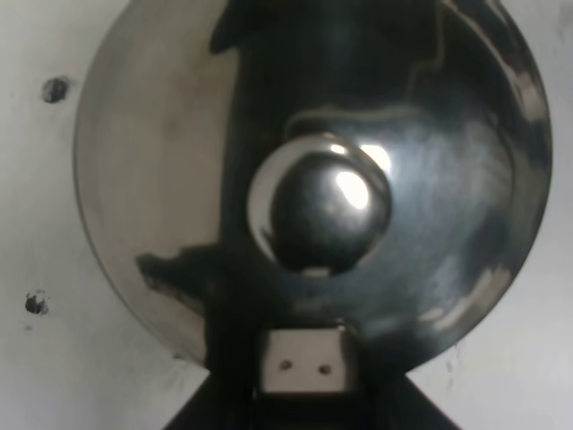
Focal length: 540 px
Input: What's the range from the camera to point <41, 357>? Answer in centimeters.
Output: around 19.6 cm
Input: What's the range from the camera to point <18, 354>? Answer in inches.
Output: around 7.8 in
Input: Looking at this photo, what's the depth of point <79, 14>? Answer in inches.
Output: around 7.9 in
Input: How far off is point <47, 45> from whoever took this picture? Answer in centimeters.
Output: around 20.1 cm
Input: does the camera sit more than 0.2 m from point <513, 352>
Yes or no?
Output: no
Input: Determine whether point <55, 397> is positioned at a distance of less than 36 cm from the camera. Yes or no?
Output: yes
